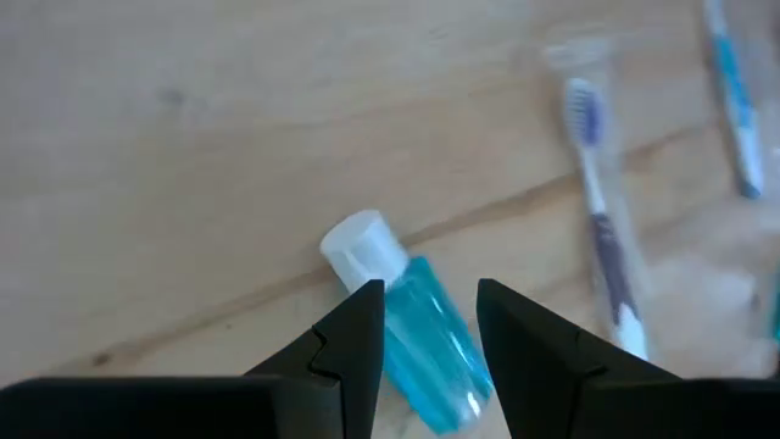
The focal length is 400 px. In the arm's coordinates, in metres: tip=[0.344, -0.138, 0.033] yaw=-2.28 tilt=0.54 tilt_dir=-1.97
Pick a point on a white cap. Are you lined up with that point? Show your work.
White cap: pixel (365, 250)
Going straight down, the gripper lands at: (388, 270)
Gap right in the image ≈ -0.007 m
Gap up in the image ≈ 0.007 m
Image right, in the arm's axes = (cos(yaw), sin(yaw)) = (cos(-2.28), sin(-2.28)) = (-0.651, -0.759)
Image up, in the arm's axes = (-sin(yaw), cos(yaw)) = (0.759, -0.651)
Move = gap right · image right + gap up · image up = -0.007 · (-0.651, -0.759) + 0.007 · (0.759, -0.651) = (0.010, 0.001) m
Target = tip + move = (0.344, -0.138) + (0.010, 0.001) = (0.354, -0.137) m
Length of the move = √(0.010² + 0.001²) = 0.010 m
Lined up (within 0.02 m)? 0.010 < 0.02, so yes
